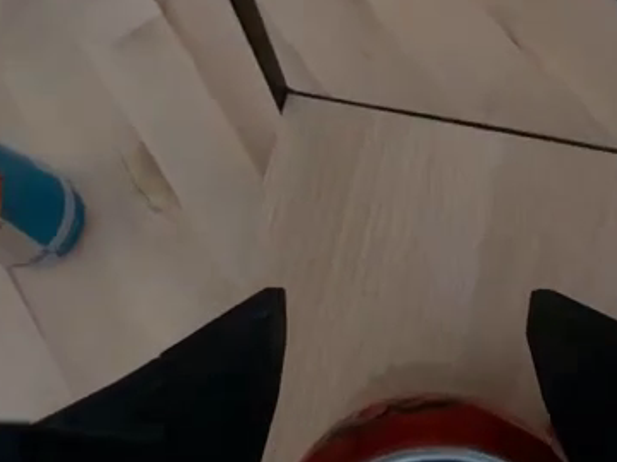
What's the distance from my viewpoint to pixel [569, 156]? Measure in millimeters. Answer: 209 mm
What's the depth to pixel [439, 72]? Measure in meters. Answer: 0.272 m
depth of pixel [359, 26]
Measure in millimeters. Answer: 283 mm
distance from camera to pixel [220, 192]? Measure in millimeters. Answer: 279 mm
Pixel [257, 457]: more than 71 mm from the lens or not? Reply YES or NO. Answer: YES
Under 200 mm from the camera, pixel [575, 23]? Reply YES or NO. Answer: NO
